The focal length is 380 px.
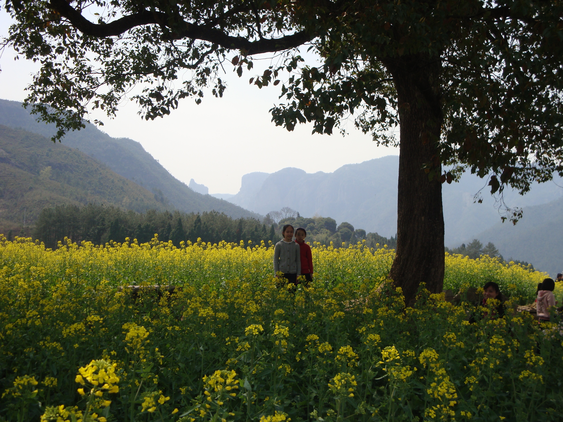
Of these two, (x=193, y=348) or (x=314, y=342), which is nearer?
(x=193, y=348)

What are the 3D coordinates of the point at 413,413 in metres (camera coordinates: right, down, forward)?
(1.20, 1.84, 3.46)

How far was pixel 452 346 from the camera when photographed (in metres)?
3.69

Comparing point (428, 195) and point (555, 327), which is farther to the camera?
point (428, 195)

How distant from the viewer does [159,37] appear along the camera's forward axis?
7969 mm

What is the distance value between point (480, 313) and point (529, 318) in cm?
74

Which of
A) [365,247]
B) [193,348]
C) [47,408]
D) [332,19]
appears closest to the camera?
[47,408]

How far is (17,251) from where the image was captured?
1297 cm

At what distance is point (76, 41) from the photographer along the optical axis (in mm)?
8477

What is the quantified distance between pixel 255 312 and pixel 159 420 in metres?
1.95

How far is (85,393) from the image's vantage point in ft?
7.18

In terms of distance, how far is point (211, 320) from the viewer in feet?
13.7

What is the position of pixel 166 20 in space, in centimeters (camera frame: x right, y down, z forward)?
(-210, -345, 691)

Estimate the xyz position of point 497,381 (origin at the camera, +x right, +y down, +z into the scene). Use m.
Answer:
(1.94, 1.53, 3.42)

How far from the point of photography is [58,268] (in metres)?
11.0

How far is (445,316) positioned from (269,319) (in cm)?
219

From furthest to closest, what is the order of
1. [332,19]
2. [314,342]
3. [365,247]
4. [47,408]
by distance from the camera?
[365,247]
[332,19]
[314,342]
[47,408]

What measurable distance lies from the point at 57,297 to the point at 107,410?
2959mm

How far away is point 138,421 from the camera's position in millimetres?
2861

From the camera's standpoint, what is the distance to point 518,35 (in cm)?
531

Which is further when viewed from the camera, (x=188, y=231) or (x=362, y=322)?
(x=188, y=231)

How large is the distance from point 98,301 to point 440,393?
4.08m

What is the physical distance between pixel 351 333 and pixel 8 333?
3.68 m
